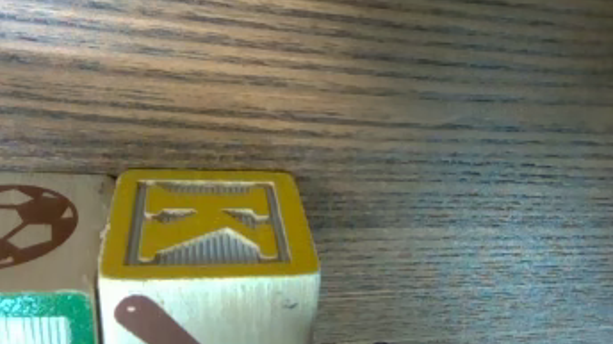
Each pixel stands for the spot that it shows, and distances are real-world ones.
how far between the spot at (225, 311) and the spot at (535, 236)
Answer in a sentence.

The vector from the spot at (225, 311) to the spot at (535, 236) has a length of 3.1 inches.

how far between the spot at (394, 0) and the spot at (590, 173)
Answer in a sentence.

The vector from the spot at (394, 0) to the spot at (590, 173) has a length of 2.3 inches.

how far between the spot at (68, 266) and the spot at (246, 311)
Answer in a sentence.

The vector from the spot at (68, 266) to the spot at (246, 311) has a length of 0.9 inches.

In this picture, how far from the camera is the spot at (353, 230)? Answer in a sentence.

The distance from the camera to the spot at (353, 230) is 4.6 inches.

Tell me which of the spot at (68, 266) and the spot at (590, 173) sits nearer to the lens. Answer in a sentence.

Checking the spot at (68, 266) against the spot at (590, 173), the one with less depth is the spot at (68, 266).

Depth-wise, which is further back, the spot at (535, 236) or the spot at (394, 0)? Answer in a sentence.

In this photo, of the spot at (535, 236) and the spot at (394, 0), the more distant one is the spot at (535, 236).

